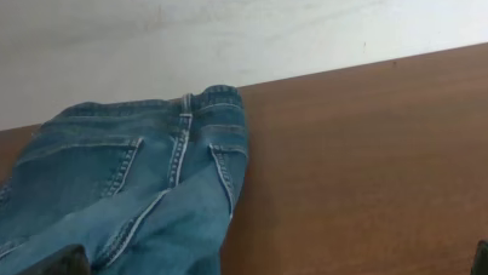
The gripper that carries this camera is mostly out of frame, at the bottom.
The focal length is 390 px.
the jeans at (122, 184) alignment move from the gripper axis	14.5 centimeters left, 13.1 centimeters down
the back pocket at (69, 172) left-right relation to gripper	Left
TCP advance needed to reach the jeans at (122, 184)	22.1 centimeters
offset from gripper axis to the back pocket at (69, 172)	20.1 centimeters left, 12.9 centimeters down
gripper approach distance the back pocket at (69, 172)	23.7 centimeters
